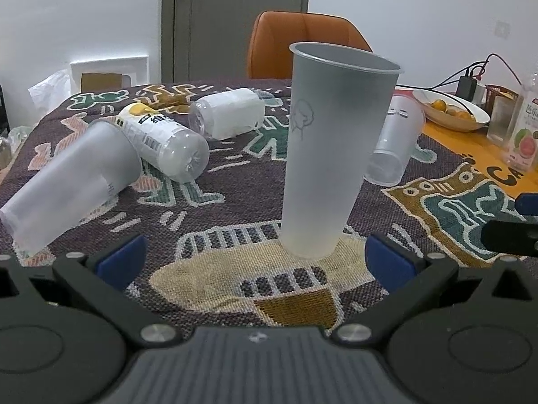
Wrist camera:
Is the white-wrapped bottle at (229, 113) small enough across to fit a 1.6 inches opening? No
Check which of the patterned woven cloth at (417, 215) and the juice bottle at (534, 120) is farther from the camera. The juice bottle.
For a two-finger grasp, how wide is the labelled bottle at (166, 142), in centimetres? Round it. Looks like 6 centimetres.
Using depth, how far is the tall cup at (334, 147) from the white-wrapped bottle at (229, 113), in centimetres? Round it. Just about 25 centimetres.
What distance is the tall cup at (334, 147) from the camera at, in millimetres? It's about 230 millimetres away.
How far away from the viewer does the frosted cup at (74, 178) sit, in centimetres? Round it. Maybe 28 centimetres.
